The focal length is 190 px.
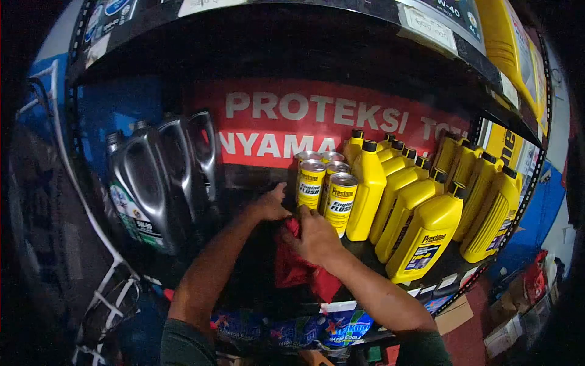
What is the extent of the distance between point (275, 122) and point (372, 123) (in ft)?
1.00

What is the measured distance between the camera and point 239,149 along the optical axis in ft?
1.91

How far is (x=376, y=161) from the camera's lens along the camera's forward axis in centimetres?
39.4

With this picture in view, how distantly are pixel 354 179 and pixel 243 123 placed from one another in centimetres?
36.7

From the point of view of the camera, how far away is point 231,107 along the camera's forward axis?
0.52m

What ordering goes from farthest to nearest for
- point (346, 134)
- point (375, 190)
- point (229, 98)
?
point (346, 134) → point (229, 98) → point (375, 190)

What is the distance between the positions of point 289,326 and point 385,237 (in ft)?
1.25

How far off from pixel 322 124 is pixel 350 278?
43.8 centimetres

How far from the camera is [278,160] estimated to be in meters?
0.60

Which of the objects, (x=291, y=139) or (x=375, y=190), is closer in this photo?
(x=375, y=190)

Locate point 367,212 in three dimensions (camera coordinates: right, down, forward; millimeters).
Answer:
(165, 68, 402)

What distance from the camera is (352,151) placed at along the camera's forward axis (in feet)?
1.54

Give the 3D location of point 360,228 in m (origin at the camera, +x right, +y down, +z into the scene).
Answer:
(0.157, 0.111, 0.420)

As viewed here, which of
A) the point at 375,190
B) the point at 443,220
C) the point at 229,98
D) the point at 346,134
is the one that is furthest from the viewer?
the point at 346,134

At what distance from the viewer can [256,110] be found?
52.8 cm

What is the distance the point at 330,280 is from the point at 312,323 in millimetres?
249

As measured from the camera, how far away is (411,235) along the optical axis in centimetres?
29.9

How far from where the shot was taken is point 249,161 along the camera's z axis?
0.60 m

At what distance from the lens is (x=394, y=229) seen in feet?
1.14

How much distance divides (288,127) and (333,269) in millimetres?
417

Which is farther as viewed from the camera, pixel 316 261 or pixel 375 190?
pixel 375 190

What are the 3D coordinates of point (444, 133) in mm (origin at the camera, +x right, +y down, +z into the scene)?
(550, -179, 510)
